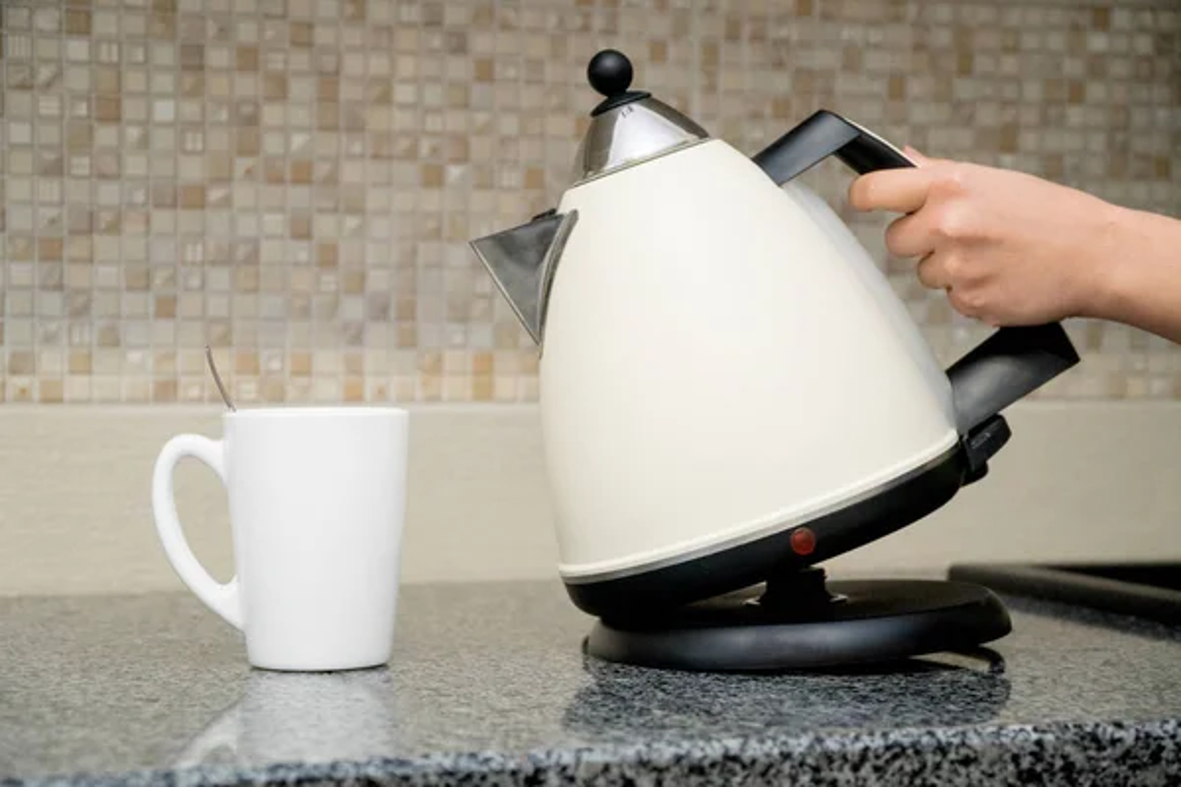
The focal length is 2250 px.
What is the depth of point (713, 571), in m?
0.872
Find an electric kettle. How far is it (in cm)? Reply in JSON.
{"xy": [731, 363], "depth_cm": 87.1}
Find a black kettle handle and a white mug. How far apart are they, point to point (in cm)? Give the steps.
Black kettle handle: pixel (1002, 347), depth ≈ 92.9 cm
White mug: pixel (302, 532), depth ≈ 89.2 cm
Offset in the image plane ≈ 29.4 cm
Depth offset = 92.9 - 89.2 = 3.7 cm
Distance = √(offset in the image plane² + depth offset²) = √(29.4² + 3.7²) = 29.6 cm
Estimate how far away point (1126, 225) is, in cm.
95.5
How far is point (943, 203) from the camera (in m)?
0.928
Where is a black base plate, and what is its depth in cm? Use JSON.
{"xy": [809, 624], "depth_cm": 88.8}
